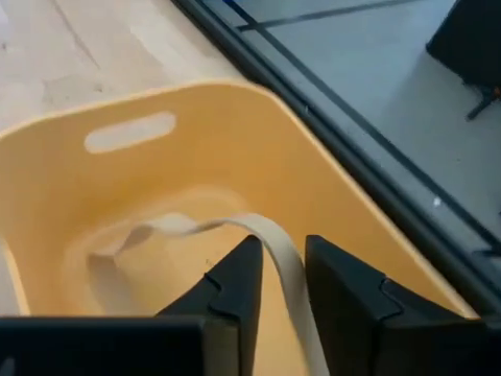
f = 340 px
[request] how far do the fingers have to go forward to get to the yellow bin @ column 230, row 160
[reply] 4.2 in more.
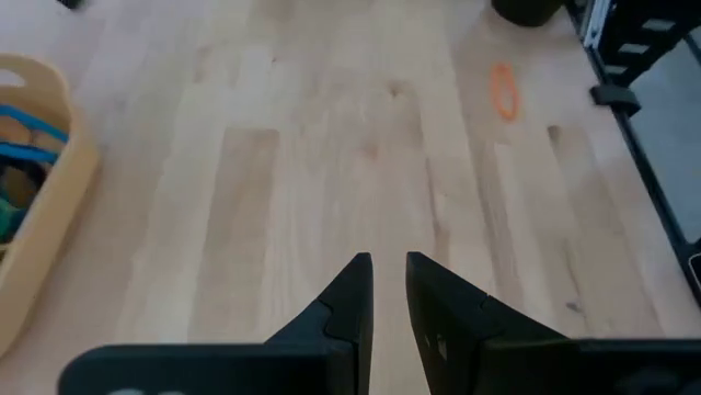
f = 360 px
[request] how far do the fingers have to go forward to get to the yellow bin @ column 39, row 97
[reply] 6.7 in more.
